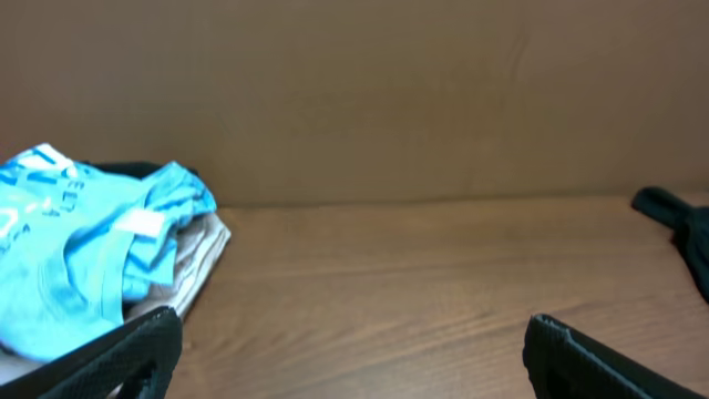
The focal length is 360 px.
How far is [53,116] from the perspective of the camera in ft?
1.525

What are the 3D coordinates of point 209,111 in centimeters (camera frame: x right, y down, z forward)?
(-20.1, -12.3, 49.4)

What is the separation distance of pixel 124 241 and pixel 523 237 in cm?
57.5

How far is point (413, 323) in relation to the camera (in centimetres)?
45.0

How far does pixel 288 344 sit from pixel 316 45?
1.203 ft

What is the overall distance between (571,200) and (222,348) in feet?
2.274

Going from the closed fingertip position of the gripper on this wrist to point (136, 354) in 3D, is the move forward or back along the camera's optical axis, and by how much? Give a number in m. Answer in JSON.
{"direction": "back", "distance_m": 0.018}

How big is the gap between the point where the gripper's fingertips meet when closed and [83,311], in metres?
0.319

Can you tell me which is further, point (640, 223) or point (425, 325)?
point (640, 223)

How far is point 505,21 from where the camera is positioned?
48.1 cm

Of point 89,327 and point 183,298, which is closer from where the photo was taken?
point 89,327

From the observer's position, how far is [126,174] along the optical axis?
1.520 ft

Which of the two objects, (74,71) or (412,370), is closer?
(412,370)

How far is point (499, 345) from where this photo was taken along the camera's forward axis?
43.4cm

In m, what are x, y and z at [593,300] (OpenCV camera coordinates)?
(0.337, 0.143, 0.507)

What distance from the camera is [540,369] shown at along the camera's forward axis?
3.49 inches

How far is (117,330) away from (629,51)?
0.719 meters

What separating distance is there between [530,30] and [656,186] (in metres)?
0.558

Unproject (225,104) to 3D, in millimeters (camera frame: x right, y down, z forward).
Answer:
(-179, -131, 491)

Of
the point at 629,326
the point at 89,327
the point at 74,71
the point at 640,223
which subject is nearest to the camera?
the point at 89,327

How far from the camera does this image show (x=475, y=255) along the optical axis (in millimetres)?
565

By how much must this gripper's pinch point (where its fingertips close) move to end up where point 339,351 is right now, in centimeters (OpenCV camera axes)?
(-1.8, 13.9, 31.3)

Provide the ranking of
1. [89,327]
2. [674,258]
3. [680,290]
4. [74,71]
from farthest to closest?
[674,258] > [680,290] > [74,71] > [89,327]

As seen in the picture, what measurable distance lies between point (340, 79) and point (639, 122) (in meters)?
0.568

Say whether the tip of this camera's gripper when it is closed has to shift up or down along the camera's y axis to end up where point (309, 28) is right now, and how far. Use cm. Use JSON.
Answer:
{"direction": "up", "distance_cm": 24.8}

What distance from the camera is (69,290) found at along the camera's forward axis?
300mm

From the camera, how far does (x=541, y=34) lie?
1.650ft
